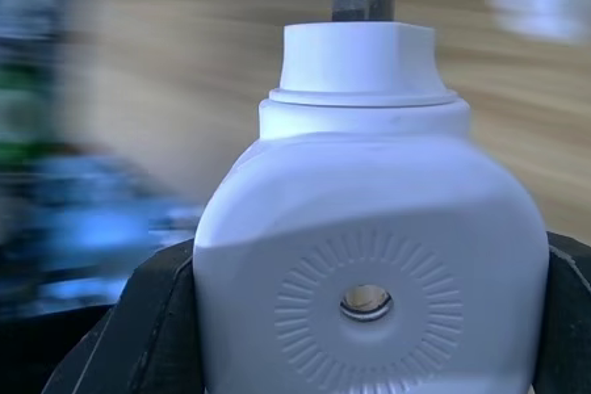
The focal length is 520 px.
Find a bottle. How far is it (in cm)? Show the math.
Location: (371, 252)
Endpoints: (195, 241), (547, 241)
Size in pixels = 547 − 195 = 352 px
Physical size ≈ 5.4 cm
Distance = focal length × physical size ÷ size in pixels = 520 × 5.4 ÷ 352 = 8.0 cm
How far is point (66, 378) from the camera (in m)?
0.062
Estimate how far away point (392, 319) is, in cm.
8.2
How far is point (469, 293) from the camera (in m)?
0.079
